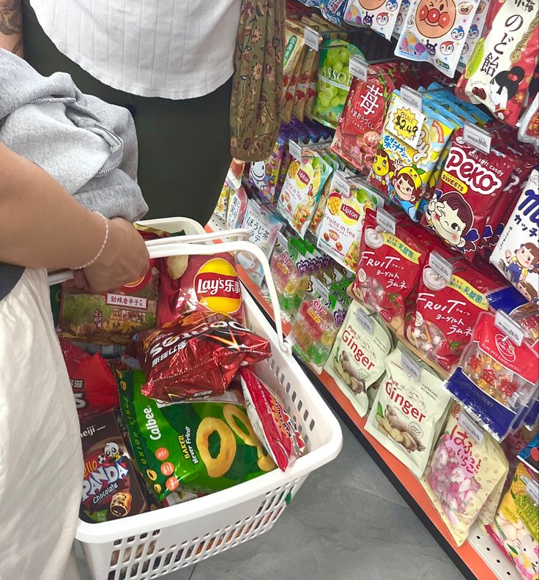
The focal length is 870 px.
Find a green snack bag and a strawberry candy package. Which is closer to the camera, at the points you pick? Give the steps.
Green snack bag: pixel (190, 441), depth: about 110.8 cm
Strawberry candy package: pixel (463, 473), depth: about 128.9 cm
Depths: 110.8 < 128.9
Answer: green snack bag
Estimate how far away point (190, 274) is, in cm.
124.9
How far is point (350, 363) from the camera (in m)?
1.528
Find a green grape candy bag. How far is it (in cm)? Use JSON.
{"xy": [333, 80], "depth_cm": 145.3}
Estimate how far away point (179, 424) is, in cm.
112.8
